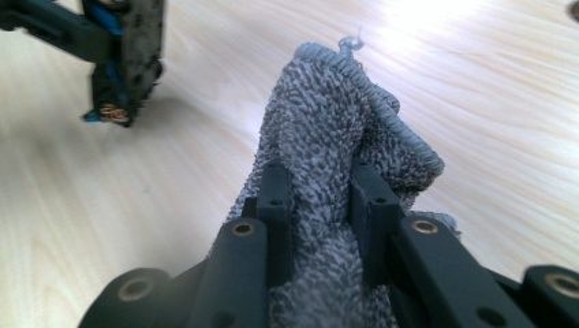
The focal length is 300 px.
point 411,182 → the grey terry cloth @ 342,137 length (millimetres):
31
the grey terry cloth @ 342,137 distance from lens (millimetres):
87
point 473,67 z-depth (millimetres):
234
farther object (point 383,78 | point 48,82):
point 48,82
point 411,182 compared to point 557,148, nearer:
point 411,182
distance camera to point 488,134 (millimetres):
199
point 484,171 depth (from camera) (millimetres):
185
